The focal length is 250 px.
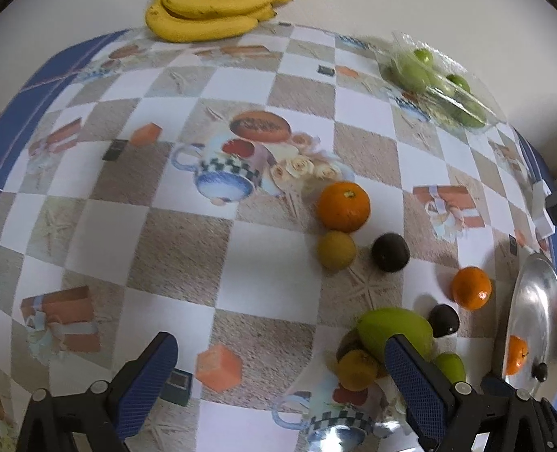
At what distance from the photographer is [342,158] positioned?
20.6cm

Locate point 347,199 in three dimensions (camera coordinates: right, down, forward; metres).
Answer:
(0.044, -0.018, 0.157)

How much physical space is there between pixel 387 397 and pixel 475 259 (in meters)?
0.159

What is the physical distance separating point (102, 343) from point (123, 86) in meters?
0.275

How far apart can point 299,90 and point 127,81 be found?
0.679 feet

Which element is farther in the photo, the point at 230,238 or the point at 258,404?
the point at 230,238

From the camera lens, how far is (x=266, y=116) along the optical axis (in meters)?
0.214

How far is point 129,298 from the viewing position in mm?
143

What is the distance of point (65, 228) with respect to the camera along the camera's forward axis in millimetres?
155

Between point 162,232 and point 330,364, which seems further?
point 162,232

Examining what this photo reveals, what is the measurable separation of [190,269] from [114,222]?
0.076 metres

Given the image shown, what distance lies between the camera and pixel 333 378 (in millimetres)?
139

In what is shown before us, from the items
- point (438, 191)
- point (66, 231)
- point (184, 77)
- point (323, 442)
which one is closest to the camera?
point (323, 442)

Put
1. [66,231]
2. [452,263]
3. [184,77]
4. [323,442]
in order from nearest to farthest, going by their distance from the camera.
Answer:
[323,442] < [66,231] < [452,263] < [184,77]

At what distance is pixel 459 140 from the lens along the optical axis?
0.833ft

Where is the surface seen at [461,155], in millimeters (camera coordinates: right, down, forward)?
(224, -97, 241)

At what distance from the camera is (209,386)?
0.128 m

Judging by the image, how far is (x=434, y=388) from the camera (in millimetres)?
58

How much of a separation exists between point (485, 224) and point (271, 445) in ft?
0.961

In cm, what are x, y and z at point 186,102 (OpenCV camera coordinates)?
(-8.9, -12.5, 21.3)

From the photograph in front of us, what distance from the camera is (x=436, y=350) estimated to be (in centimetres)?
15.3

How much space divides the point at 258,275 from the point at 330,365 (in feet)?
0.255

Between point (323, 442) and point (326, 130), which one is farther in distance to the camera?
point (326, 130)
